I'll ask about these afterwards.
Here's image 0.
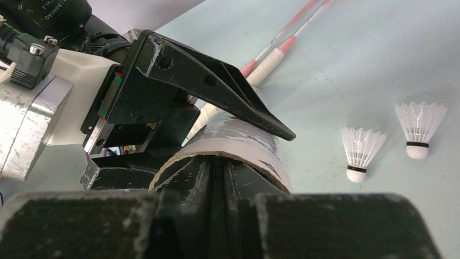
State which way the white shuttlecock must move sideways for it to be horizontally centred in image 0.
left

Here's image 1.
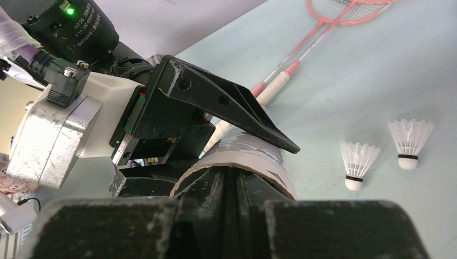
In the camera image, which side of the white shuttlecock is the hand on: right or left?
left

